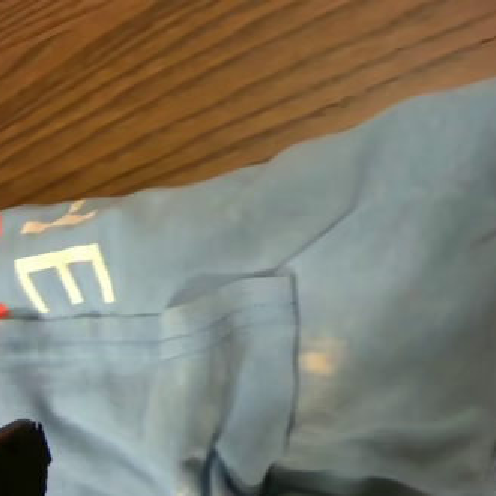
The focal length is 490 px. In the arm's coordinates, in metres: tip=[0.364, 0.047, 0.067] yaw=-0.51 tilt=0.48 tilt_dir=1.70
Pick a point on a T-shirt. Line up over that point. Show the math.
T-shirt: at (399, 301)
Spot straight below the gripper: (332, 371)
Error right in the image: about 0.020 m
Error up in the image: about 0.022 m
Image right, in the arm's axes = (cos(yaw), sin(yaw)) = (cos(-0.51), sin(-0.51)) = (0.873, -0.488)
Image up, in the arm's axes = (-sin(yaw), cos(yaw)) = (0.488, 0.873)
Move = error right * image right + error up * image up = 0.020 * (0.873, -0.488) + 0.022 * (0.488, 0.873) = (0.028, 0.009) m
Goal = tip + move = (0.364, 0.047) + (0.028, 0.009) = (0.392, 0.056) m
Length of the move = sqrt(0.028^2 + 0.009^2) = 0.029 m
Lined up before moving (within 0.02 m)? 0.029 >= 0.02, so no
